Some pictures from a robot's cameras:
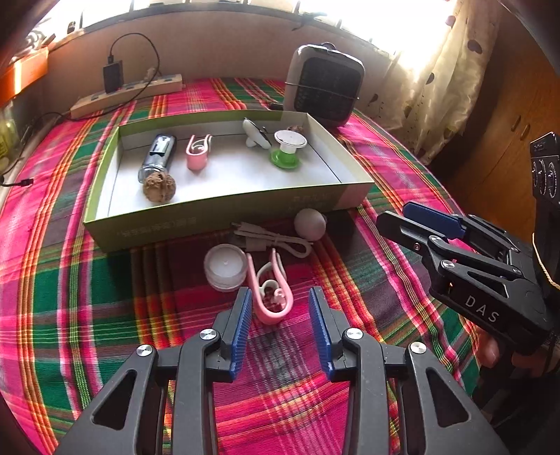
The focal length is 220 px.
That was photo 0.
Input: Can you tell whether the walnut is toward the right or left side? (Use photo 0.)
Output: Left
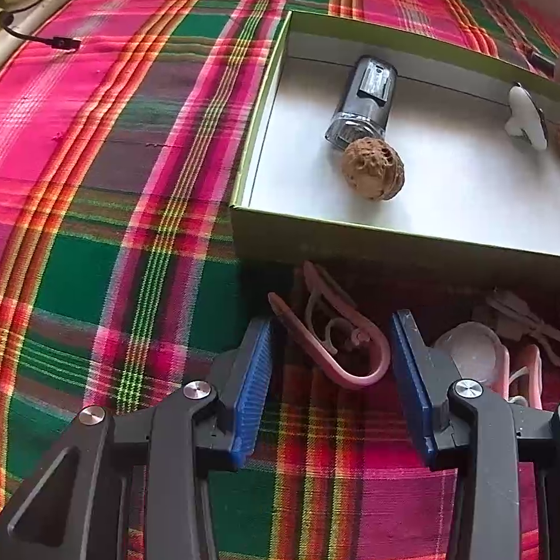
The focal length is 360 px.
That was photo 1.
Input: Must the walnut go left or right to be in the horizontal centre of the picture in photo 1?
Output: Left
